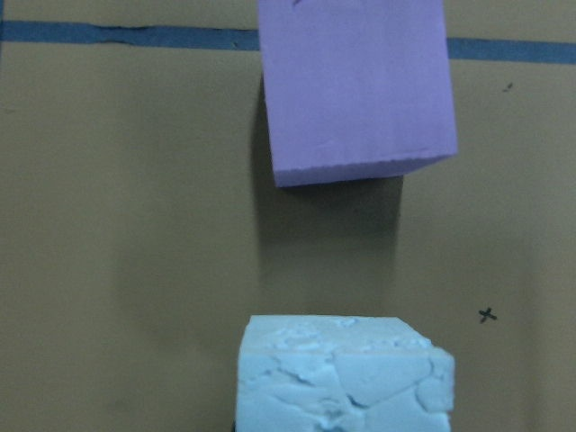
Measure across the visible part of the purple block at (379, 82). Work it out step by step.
True size ≈ 5.9 cm
Endpoints: (265, 94), (449, 76)
Size in the image = √((449 − 265)² + (94 − 76)²) = 185 px
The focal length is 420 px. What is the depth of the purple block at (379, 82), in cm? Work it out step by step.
Distance from the camera = focal length × true size ÷ size in the image = 420 × 5.9 ÷ 185 = 13.4 cm
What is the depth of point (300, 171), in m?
0.138
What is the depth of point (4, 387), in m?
0.186
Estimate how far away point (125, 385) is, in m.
0.187
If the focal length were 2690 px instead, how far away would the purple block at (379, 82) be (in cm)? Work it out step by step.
Distance from the camera = focal length × true size ÷ size in the image = 2690 × 5.9 ÷ 185 = 85.8 cm
